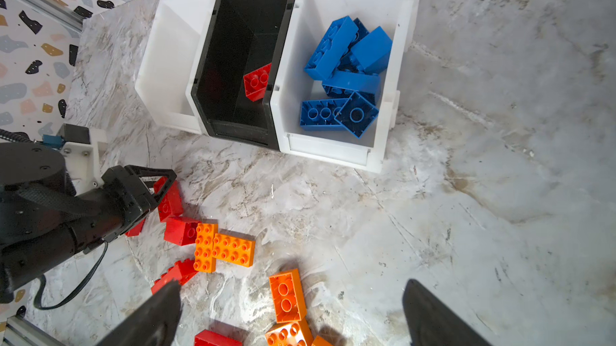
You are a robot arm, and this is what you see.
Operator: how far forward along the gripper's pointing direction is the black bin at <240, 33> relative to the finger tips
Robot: 32.1 cm
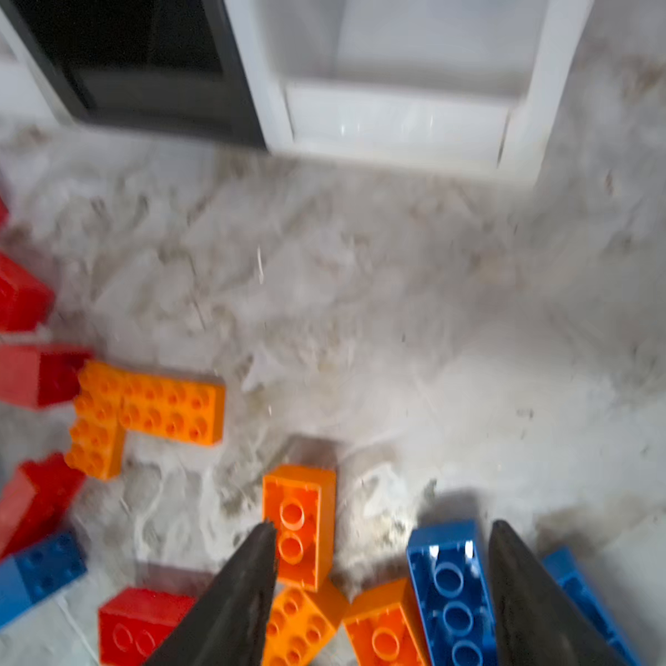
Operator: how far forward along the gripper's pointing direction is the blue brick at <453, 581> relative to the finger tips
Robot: 3.8 cm
